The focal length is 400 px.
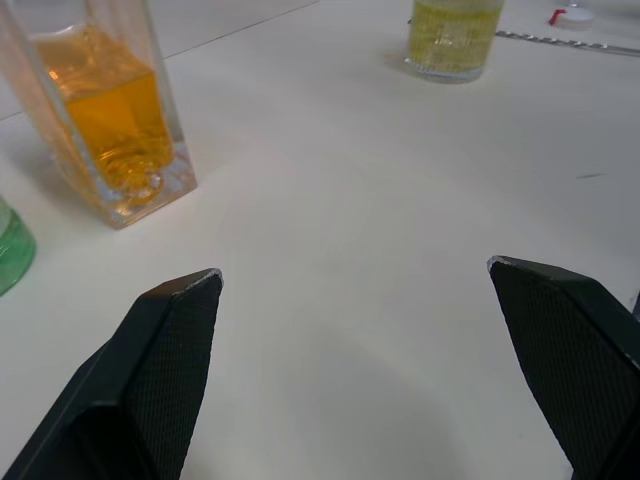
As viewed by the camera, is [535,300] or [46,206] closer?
[535,300]

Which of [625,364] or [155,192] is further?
[155,192]

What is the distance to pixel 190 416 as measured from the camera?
77 mm

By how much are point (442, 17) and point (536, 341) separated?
0.956 feet

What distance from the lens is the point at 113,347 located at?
2.50 inches

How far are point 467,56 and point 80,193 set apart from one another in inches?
11.43

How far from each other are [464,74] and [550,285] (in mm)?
289

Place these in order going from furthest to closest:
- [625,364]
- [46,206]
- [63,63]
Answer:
[46,206], [63,63], [625,364]

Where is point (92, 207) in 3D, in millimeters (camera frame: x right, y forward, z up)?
(-129, 220, 17)

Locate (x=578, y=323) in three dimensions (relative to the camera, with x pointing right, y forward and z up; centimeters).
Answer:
(4.4, 6.8, -1.5)

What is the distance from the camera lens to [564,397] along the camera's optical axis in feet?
0.238

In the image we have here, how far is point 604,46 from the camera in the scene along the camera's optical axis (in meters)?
0.380

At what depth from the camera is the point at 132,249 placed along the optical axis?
20.4cm

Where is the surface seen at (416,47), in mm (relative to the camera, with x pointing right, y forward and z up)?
(79, 328, 159)

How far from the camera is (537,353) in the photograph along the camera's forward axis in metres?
0.081

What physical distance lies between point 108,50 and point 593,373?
0.220 m

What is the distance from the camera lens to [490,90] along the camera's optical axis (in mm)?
327

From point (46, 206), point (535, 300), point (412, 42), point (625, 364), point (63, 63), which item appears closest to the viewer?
point (625, 364)

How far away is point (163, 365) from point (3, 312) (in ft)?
0.540

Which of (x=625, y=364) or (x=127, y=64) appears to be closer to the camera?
(x=625, y=364)

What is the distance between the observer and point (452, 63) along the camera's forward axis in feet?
1.026

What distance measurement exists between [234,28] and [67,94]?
0.299 meters

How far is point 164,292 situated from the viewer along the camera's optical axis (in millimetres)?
77
